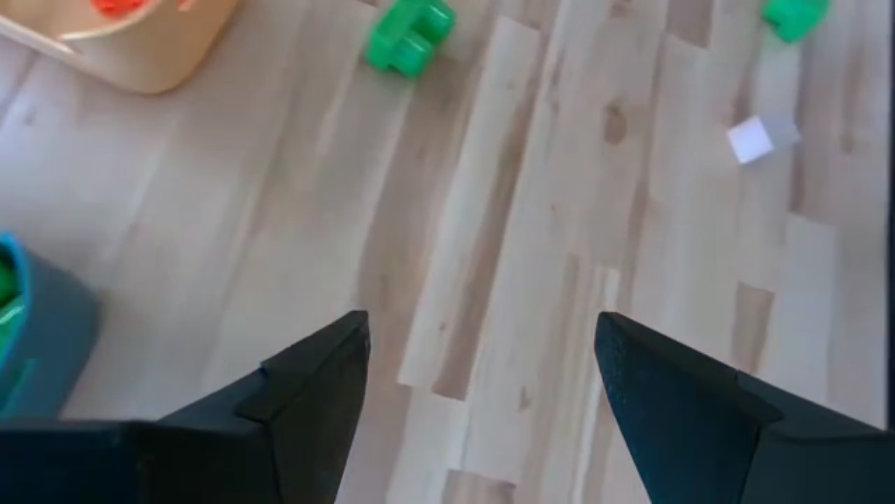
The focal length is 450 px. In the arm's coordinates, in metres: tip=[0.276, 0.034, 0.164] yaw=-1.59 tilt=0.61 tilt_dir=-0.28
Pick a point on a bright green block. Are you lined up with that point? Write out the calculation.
Bright green block: at (793, 23)
Spot straight below the gripper: (417, 354)
Error right in the picture ~ 0.311 m
Error up in the picture ~ 0.274 m
Picture right, in the arm's axes = (cos(yaw), sin(yaw)) = (cos(-1.59), sin(-1.59)) = (-0.019, -1.000)
Picture up, in the arm's axes = (-sin(yaw), cos(yaw)) = (1.000, -0.019)
Move = error right * picture right + error up * picture up = 0.311 * (-0.019, -1.000) + 0.274 * (1.000, -0.019) = (0.268, -0.316) m
New position = tip + move = (0.276, 0.034) + (0.268, -0.316) = (0.544, -0.282) m
Length of the move = sqrt(0.268**2 + (-0.316)**2) = 0.414 m
Lined up (within 0.02 m)? 0.414 >= 0.02, so no
